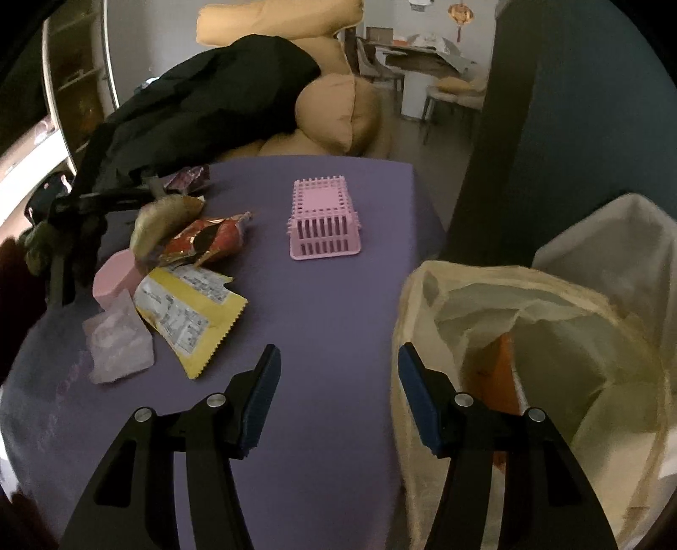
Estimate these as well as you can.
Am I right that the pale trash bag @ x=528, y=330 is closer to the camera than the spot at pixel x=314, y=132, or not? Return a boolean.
True
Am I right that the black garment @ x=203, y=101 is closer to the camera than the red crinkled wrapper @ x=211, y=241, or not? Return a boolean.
False
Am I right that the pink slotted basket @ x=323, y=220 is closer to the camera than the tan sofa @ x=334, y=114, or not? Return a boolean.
True
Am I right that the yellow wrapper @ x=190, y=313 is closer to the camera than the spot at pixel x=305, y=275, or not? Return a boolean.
True
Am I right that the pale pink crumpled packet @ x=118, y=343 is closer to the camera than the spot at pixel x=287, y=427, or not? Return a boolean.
False
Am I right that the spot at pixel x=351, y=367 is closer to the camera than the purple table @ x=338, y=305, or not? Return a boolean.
True
